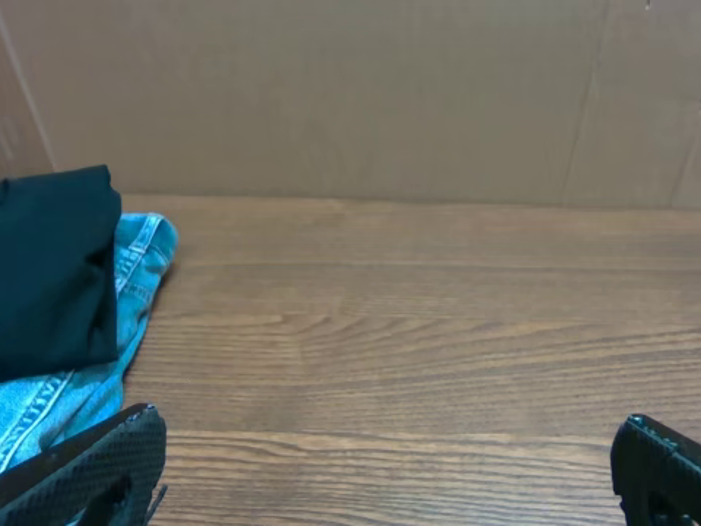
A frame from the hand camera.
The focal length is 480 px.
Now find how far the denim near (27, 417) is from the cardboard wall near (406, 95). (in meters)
0.463 m.
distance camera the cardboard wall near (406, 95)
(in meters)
0.552 m.
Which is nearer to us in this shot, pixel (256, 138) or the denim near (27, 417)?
The denim near (27, 417).
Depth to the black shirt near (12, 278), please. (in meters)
0.311 m.
